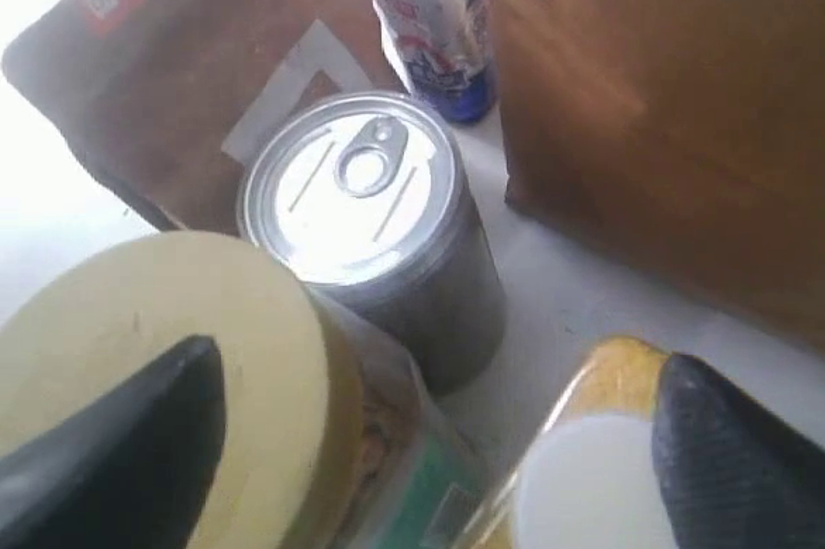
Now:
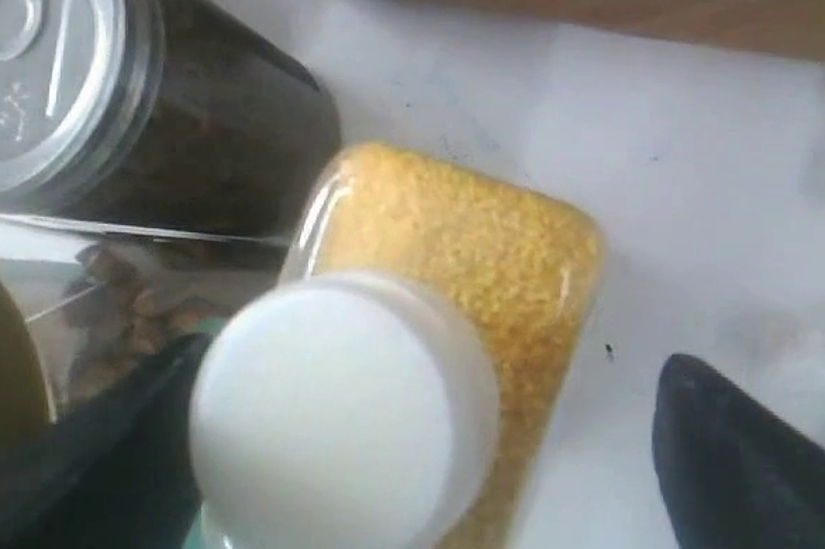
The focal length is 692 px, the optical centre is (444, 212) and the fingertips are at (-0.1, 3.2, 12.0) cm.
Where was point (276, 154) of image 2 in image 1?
[471, 329]
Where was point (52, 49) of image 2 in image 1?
[390, 200]
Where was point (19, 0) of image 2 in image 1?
[378, 160]
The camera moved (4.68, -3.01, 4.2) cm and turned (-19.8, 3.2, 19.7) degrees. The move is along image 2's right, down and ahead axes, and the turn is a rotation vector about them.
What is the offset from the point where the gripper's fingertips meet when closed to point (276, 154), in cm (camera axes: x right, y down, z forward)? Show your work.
Same point in image 1: (471, 329)
Lens distortion: small
Without the rotation = (471, 329) rotated by (19.8, -3.2, -19.7) degrees = (429, 83)
Shift in x = 429 - 276 = 153 px
Pixels from centre = 429 - 444 = -15 px
Depth = (focal length · move right - pixels from centre · move ahead) / shift = (692 · 4.68 - (-15) · 4.2) / 153 = (3238.56 - (-63)) / 153 = 3301.56 / 153 = 21.6 cm
Right of the camera = (x - centre x) · depth / focal length = (276 - 444) · 21.6 / 692 = -5.2 cm
Down from the camera = (y - centre y) · depth / focal length = (154 - 212) · 21.6 / 692 = -1.8 cm
From the fingertips = (right, down, depth) - fingertips = (-5.2, -1.8, 21.6) - (-0.1, 3.2, 12.0) = (-5.1, -5.0, 9.6) cm
Would the fingertips close on that exact spot? no
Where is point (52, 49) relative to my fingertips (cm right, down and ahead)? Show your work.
Same point in image 1: (390, 200)
Lens distortion: small
Without the rotation = (390, 200) rotated by (19.8, -3.2, -19.7) degrees = (303, -19)
Shift in x = 303 - 52 = 251 px
Pixels from centre = 303 - 444 = -141 px
Depth = (focal length · move right - pixels from centre · move ahead) / shift = (692 · 4.68 - (-141) · 4.2) / 251 = (3238.56 - (-592.2)) / 251 = 3830.76 / 251 = 15.3 cm
Right of the camera = (x - centre x) · depth / focal length = (52 - 444) · 15.3 / 692 = -8.7 cm
Down from the camera = (y - centre y) · depth / focal length = (49 - 212) · 15.3 / 692 = -3.6 cm
From the fingertips = (right, down, depth) - fingertips = (-8.7, -3.6, 15.3) - (-0.1, 3.2, 12.0) = (-8.6, -6.8, 3.3) cm
Would the fingertips close on that exact spot? no
